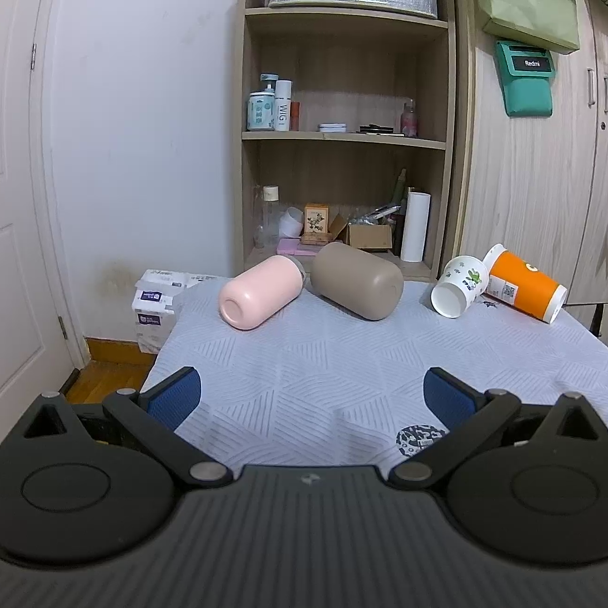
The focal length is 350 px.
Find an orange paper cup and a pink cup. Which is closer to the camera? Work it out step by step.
Orange paper cup: pixel (524, 284), depth ~ 44.0 cm
Pink cup: pixel (259, 294), depth ~ 39.0 cm
Comparison: 39.0 < 44.0
Closer: pink cup
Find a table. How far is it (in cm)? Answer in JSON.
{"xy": [351, 374], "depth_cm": 33.1}
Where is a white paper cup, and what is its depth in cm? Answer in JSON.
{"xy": [459, 286], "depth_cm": 41.9}
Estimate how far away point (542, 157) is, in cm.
63.4
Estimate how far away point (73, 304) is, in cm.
126.4
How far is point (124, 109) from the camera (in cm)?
97.6
